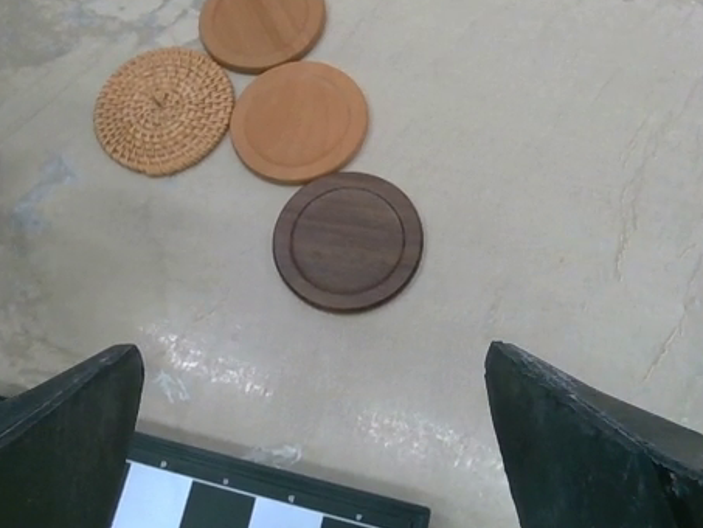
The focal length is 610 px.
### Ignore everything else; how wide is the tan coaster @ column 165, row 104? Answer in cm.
approximately 9.6 cm

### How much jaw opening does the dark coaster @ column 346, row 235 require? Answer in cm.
approximately 8.9 cm

